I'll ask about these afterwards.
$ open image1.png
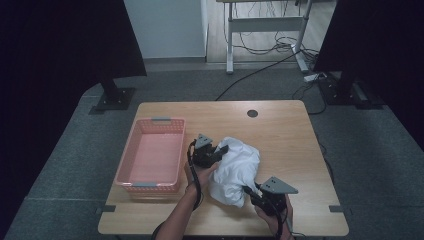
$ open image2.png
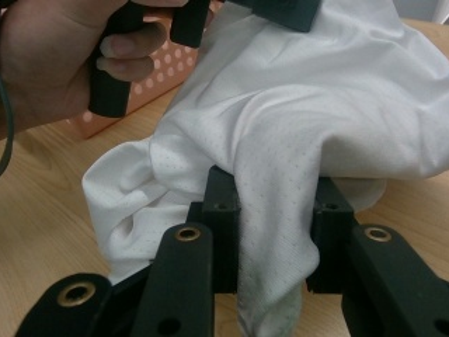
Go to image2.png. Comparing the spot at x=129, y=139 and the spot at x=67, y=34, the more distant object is the spot at x=129, y=139.
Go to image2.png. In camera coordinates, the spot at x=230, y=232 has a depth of 7.7 cm.
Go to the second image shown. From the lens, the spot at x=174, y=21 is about 20.9 cm away.
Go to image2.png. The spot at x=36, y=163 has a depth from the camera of 28.6 cm.
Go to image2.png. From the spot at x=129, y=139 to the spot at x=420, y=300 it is 28.1 cm.
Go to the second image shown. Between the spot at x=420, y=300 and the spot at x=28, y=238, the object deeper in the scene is the spot at x=28, y=238.
